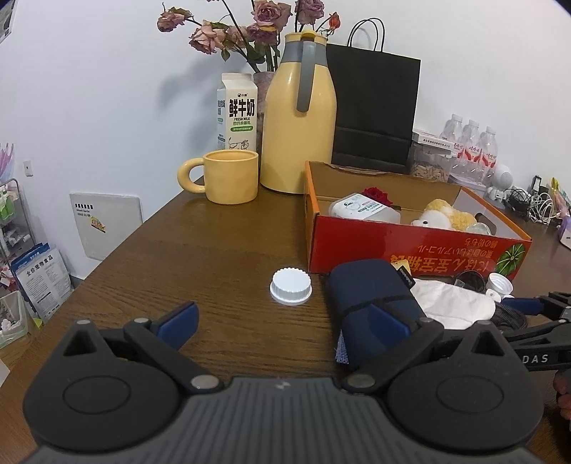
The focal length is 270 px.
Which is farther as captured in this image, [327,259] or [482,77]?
[482,77]

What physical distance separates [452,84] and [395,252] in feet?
2.067

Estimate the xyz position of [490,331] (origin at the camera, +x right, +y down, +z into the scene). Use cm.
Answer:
(7.8, 3.5, 7.3)

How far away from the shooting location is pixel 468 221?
338 millimetres

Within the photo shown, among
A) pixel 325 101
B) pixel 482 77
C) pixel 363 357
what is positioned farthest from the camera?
pixel 482 77

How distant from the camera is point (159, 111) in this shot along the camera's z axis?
694 mm

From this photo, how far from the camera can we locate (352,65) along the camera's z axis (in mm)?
496

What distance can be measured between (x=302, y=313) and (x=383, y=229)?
115 millimetres

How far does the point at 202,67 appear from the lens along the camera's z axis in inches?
24.43

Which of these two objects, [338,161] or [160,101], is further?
[160,101]

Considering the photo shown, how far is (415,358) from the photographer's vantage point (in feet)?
0.227

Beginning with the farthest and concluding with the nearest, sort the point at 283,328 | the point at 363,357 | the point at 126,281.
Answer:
the point at 126,281 > the point at 283,328 > the point at 363,357

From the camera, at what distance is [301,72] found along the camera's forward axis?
36.0 cm

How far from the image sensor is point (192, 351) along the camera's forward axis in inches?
7.50

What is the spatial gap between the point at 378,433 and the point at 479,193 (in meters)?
0.723

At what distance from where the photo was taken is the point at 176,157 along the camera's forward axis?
0.763 metres

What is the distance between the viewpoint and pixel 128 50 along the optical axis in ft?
1.943

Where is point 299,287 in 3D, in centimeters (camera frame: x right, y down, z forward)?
(1.5, 4.5, 24.5)

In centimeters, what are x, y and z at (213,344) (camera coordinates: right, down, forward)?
(-5.7, 8.6, 19.9)

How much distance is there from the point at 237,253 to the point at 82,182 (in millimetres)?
963

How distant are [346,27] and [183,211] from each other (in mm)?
614

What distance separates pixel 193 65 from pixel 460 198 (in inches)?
29.98

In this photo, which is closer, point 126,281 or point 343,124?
point 126,281
